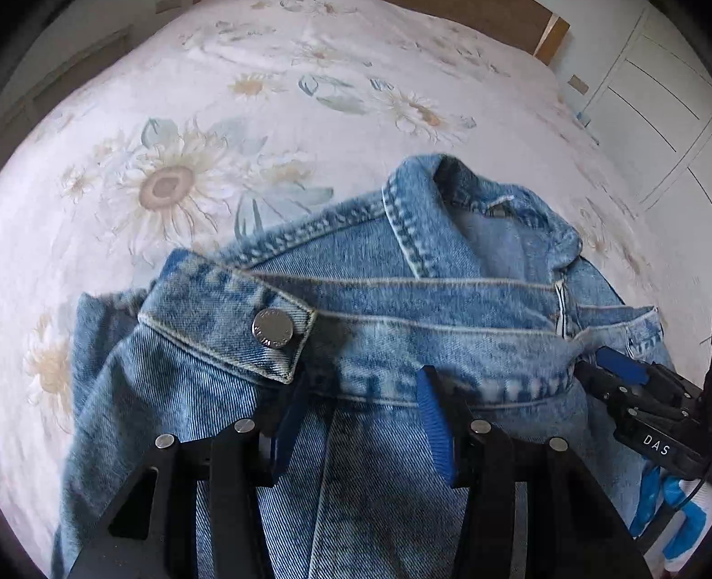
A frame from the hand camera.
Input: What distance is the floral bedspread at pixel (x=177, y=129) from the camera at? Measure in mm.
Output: Roughly 210 mm
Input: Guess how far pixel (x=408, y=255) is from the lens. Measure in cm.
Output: Roughly 15.3 cm
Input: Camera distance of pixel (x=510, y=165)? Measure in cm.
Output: Roughly 29.5 cm
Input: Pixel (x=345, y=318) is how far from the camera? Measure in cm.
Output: Roughly 12.8 cm
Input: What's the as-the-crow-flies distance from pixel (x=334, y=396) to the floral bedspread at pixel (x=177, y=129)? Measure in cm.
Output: Roughly 28.9 cm
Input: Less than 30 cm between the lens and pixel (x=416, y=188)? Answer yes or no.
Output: Yes
